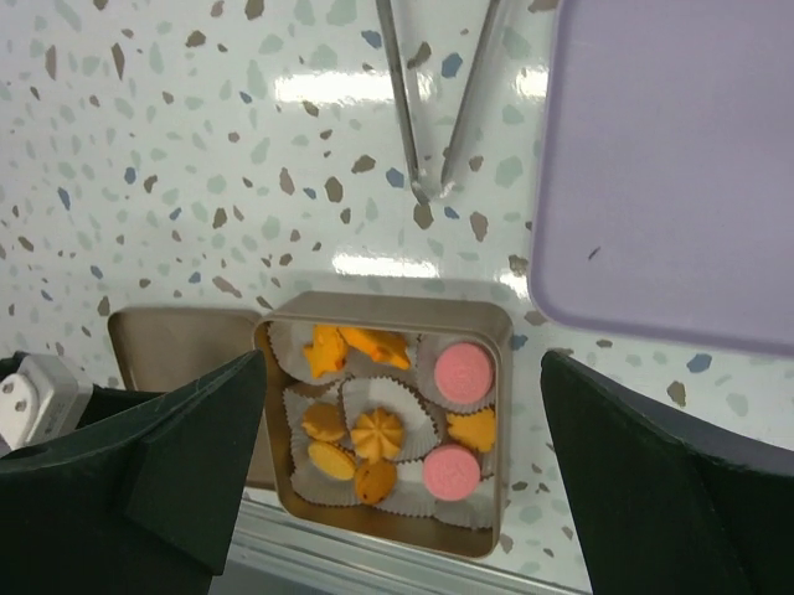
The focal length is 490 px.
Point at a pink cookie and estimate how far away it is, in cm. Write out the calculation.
Location: (450, 471)
Edge pixels: (423, 472), (479, 472)
Apparent span = 479 − 423 = 56 px
Real span ≈ 4.3 cm
Depth = focal length × real span ÷ apparent span = 490 × 4.3 ÷ 56 = 37.6 cm
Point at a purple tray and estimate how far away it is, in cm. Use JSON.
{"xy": [665, 213], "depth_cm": 29.6}
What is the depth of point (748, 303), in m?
0.297
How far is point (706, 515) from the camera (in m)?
0.068
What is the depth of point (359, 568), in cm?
48.4
